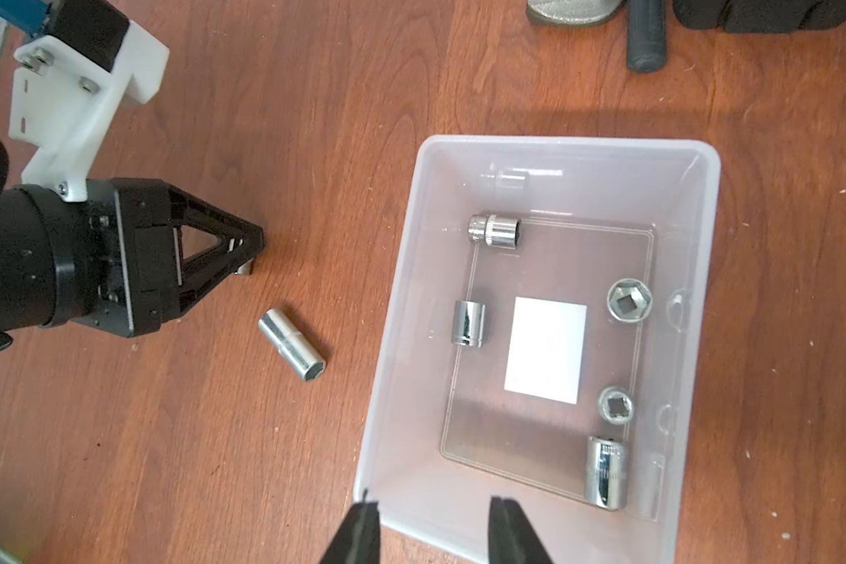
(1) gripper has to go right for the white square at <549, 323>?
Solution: Yes.
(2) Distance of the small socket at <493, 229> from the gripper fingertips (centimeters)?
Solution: 15.0
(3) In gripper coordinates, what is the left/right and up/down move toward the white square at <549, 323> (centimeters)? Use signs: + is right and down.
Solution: 5.5, 2.7
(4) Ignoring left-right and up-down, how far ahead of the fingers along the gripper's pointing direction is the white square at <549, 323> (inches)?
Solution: 4.9
